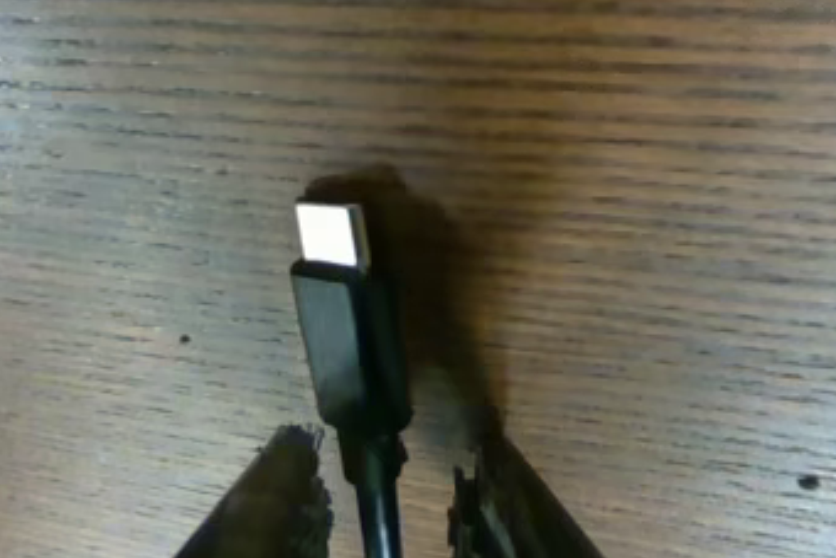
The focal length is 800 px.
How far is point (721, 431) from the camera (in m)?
0.085
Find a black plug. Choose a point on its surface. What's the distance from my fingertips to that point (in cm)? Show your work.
Where the fingertips would meet: at (396, 470), depth ≈ 9.5 cm
Black plug: at (343, 291), depth ≈ 7.9 cm
Forward = object depth − fingertip depth = 7.9 − 9.5 = -1.6 cm
Right of the fingertips ≈ -0.5 cm
Down from the fingertips ≈ -2.4 cm
Total distance = √(forward² + right² + down²) = √((-1.6)² + (-0.5)² + (-2.4)²) = 2.9 cm
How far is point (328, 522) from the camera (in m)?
0.107
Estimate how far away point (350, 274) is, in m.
0.080
